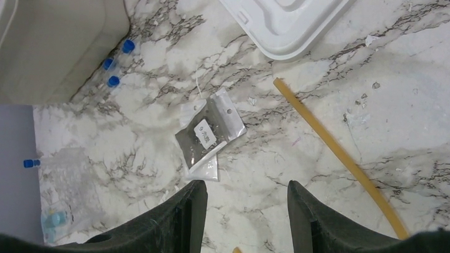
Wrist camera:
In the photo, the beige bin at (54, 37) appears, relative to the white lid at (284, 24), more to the left.
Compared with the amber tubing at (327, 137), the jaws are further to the left in the image.
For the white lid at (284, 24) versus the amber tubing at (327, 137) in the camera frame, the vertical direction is up.
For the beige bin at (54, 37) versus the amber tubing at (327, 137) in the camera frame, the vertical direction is up.
